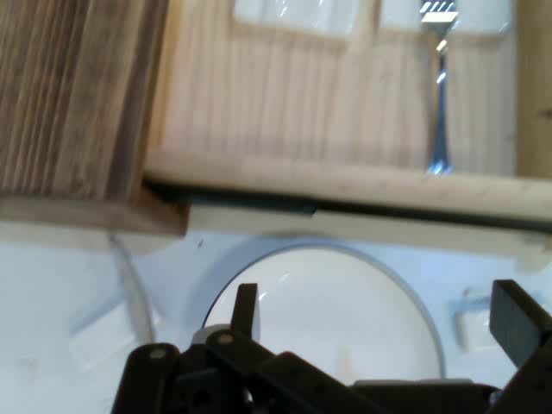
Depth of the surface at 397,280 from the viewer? 413 mm.
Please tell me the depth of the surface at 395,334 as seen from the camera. 410 mm.
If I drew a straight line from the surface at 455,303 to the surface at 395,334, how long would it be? 54 mm.
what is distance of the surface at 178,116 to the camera 449 mm.
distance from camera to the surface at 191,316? 431 mm.
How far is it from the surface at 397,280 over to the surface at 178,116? 228 mm.
